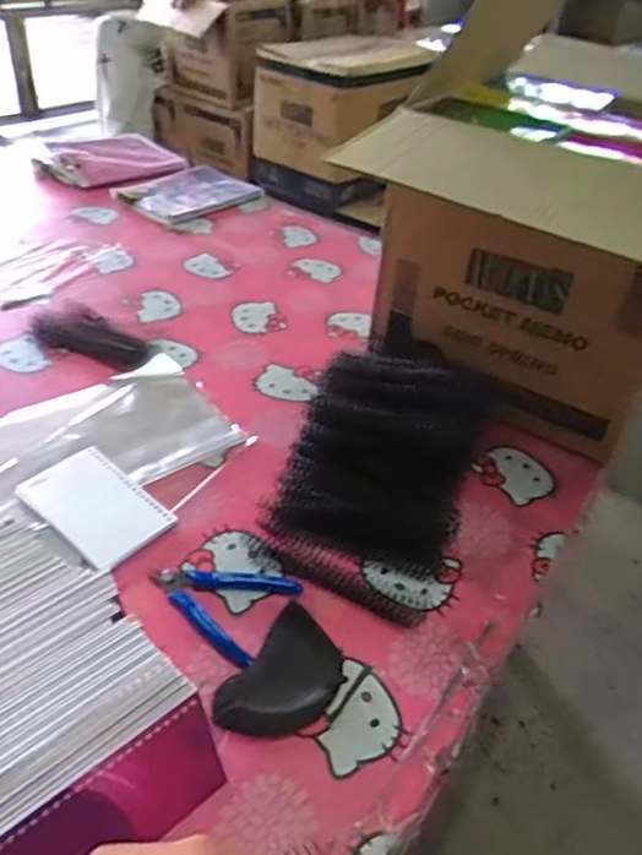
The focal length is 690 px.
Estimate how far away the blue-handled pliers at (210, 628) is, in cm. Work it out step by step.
Opposite edges: (155, 583), (301, 584)
Physical span across the view ≈ 11.8 cm
Span in pixels = sqrt((301 - 155)^2 + (584 - 583)^2) = 146 px
Depth = focal length * physical span / span in pixels = 690 * 11.8 / 146 = 55.8 cm
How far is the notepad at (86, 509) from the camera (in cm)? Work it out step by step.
Opposite edges: (50, 467), (141, 549)
Physical span across the view ≈ 11.0 cm
Span in pixels = sqrt((141 - 50)^2 + (549 - 467)^2) = 122 px
Depth = focal length * physical span / span in pixels = 690 * 11.0 / 122 = 62.2 cm
